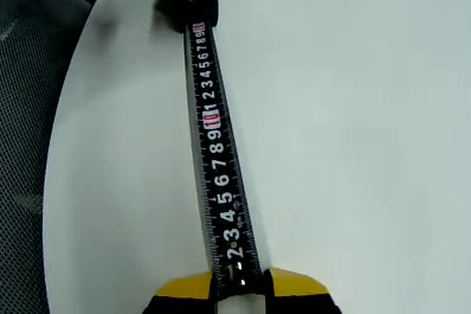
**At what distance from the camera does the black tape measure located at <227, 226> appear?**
About 0.125 meters from the camera.

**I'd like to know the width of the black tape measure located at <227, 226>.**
Close to 0.024 meters.

